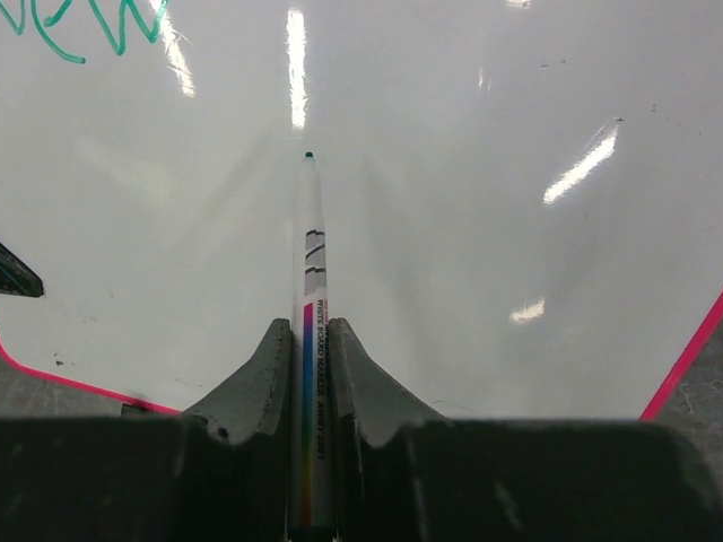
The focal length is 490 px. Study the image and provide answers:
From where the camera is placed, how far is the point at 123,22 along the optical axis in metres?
0.219

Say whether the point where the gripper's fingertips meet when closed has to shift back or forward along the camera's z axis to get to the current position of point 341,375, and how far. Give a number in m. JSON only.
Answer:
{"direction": "back", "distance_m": 0.049}

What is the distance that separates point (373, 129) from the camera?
0.224 metres

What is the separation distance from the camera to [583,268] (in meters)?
0.238

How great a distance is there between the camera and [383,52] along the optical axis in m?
0.209

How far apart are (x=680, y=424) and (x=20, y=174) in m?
0.480

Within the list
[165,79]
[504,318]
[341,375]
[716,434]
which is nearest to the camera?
[341,375]

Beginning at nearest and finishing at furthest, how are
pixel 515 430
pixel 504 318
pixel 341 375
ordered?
1. pixel 515 430
2. pixel 341 375
3. pixel 504 318

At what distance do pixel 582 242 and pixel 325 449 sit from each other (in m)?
0.179

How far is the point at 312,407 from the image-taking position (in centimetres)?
10.7

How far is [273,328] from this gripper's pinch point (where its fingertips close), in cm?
1.8

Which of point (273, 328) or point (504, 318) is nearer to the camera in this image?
point (273, 328)

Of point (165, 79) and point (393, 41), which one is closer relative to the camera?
point (393, 41)

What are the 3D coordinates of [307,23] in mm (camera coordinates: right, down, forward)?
(-23, -106, 208)

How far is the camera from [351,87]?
217mm

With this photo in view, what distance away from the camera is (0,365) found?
35.3 centimetres

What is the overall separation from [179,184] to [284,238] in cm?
6.3

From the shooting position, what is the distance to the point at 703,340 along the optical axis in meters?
0.245

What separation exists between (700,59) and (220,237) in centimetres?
22.4

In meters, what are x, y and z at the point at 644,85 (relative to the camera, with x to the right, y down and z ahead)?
(0.110, -0.073, 0.200)

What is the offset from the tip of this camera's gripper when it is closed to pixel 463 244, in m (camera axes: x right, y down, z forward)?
(0.064, -0.031, 0.094)

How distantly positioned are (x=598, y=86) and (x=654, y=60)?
2.0cm

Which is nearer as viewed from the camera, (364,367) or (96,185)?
(364,367)

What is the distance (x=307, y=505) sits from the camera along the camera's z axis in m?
0.091

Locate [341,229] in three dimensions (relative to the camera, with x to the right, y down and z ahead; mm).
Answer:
(-11, -21, 249)

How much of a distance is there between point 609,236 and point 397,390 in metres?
0.175

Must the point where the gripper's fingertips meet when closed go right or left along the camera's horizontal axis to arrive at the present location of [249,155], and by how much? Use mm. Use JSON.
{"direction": "left", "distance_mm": 41}
